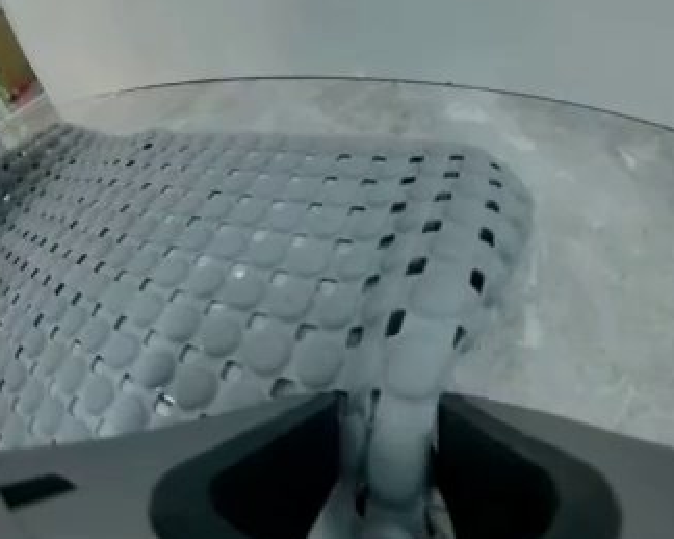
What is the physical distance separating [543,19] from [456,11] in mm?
84

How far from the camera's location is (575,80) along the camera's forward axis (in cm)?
22.2

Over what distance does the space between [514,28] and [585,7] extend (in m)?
0.07

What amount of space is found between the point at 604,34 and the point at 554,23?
0.05 m

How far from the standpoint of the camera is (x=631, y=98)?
0.20 meters

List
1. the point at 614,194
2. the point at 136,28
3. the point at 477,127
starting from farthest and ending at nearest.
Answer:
the point at 136,28
the point at 477,127
the point at 614,194

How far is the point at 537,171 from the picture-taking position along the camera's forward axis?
0.631ft

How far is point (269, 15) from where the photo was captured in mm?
304

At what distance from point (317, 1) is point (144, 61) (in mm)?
341

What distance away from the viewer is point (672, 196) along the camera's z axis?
0.499ft

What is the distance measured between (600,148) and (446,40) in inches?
7.19

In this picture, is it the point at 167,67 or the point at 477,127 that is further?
the point at 167,67

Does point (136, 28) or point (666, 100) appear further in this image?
point (136, 28)

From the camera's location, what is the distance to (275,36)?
1.055ft

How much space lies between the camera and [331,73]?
0.33 metres

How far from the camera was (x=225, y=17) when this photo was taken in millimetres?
325

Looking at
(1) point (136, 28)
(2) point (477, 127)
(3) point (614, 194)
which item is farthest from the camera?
(1) point (136, 28)

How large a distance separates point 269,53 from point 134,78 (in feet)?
1.03

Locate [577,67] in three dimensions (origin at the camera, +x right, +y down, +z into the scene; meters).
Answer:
(0.226, -0.194, 0.212)

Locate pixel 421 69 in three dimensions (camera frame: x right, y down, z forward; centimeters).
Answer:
(8.4, -21.2, 28.7)

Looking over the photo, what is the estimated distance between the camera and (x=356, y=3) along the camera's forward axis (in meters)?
0.26

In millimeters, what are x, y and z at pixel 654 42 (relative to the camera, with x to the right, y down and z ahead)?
(284, -207, 155)

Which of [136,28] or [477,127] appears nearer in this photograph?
[477,127]
